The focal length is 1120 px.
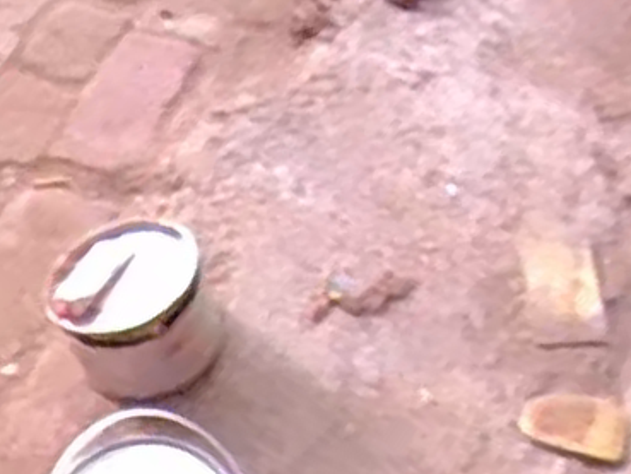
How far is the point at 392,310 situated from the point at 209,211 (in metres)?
0.231

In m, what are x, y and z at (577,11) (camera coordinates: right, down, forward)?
(0.332, -0.286, 1.437)

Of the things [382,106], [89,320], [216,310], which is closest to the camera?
[89,320]

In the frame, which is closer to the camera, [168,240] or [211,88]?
[168,240]

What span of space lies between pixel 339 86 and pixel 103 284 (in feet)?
1.381

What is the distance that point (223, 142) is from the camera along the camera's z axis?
127.1cm

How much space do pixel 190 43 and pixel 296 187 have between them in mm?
268

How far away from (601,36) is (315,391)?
0.640 metres

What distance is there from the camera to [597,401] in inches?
42.32

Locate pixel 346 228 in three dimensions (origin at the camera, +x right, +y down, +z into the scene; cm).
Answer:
(3.3, -0.9, 119.9)

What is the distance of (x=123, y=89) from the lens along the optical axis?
4.379 ft

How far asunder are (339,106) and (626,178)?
0.333 m

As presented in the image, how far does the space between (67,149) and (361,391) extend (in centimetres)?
45.5

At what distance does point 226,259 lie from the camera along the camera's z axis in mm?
1174

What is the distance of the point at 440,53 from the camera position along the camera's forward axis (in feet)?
4.498

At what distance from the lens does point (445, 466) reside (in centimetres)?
104.2

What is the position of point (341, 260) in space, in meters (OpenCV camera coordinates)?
(0.027, 0.025, 1.177)

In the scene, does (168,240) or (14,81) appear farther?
(14,81)

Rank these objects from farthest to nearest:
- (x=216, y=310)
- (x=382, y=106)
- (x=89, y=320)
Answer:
1. (x=382, y=106)
2. (x=216, y=310)
3. (x=89, y=320)

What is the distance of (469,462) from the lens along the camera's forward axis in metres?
1.044

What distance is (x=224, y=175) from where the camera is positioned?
1239 millimetres

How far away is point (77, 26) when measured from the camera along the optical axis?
4.604 ft

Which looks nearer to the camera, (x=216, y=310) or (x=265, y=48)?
(x=216, y=310)
